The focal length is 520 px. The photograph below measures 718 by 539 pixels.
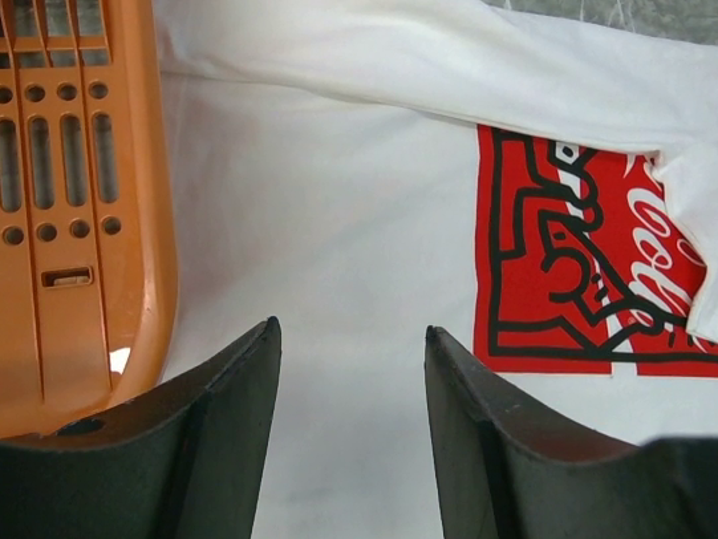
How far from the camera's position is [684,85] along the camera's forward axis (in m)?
0.395

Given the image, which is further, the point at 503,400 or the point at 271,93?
the point at 271,93

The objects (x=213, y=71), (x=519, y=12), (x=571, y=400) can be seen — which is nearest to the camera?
(x=213, y=71)

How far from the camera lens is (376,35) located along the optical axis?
0.338 meters

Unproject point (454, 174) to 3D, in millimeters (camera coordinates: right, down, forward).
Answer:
(65, -64, 349)

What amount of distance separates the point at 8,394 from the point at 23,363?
0.017 meters

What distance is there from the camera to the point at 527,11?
38.3cm

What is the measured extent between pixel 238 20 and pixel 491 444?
321 mm

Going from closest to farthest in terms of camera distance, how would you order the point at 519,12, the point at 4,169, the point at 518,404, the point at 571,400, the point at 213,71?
1. the point at 518,404
2. the point at 4,169
3. the point at 213,71
4. the point at 571,400
5. the point at 519,12

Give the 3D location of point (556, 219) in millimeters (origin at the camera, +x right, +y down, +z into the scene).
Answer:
(139, -35, 362)

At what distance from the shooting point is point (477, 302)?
0.341m

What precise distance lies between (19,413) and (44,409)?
0.012m

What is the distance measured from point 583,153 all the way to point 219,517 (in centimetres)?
36.0

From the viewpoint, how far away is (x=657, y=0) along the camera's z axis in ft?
1.350

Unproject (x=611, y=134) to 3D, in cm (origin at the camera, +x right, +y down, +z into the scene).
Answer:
(18.4, -9.8, 37.3)

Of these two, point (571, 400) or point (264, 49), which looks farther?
point (571, 400)

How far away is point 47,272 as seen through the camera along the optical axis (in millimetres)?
273

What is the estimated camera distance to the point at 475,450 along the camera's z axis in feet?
0.256

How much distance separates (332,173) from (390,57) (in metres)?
0.087

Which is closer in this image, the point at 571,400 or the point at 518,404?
the point at 518,404

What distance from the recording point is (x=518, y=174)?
359mm

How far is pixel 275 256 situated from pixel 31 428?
0.154 m

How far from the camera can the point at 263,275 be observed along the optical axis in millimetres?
315
